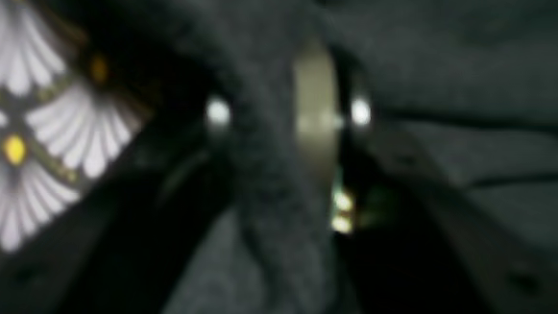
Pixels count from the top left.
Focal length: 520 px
Which is closest to the camera between the surface at (488,196) and the surface at (397,149)?
the surface at (397,149)
Estimate the camera's range to the surface at (398,45).
roughly 121 mm
Guess how far the surface at (418,87) is from the lens.
roughly 121 mm
Can you see whether the surface at (46,264) or the surface at (454,20) is farther from the camera?
the surface at (454,20)
How far from the surface at (397,149) is the surface at (46,264)?
roughly 59 mm
